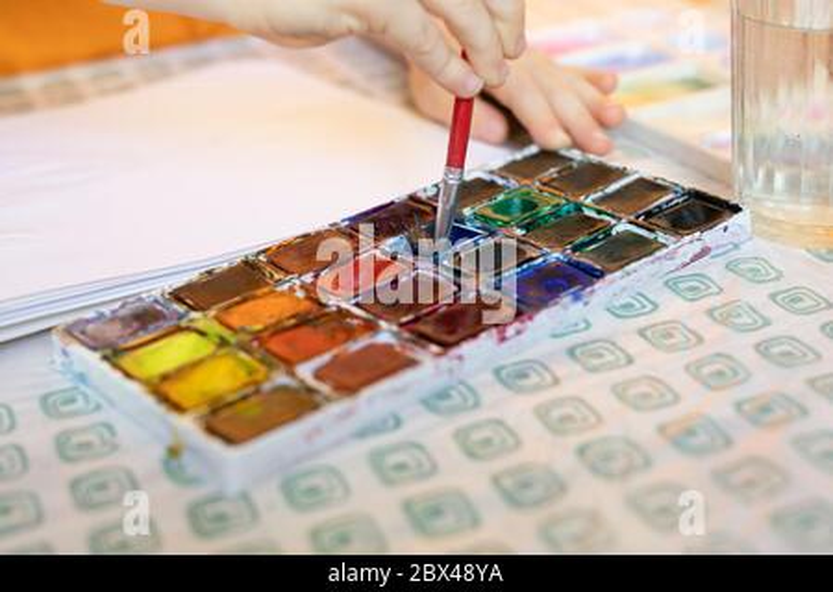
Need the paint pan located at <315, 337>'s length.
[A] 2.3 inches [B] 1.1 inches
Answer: [B]
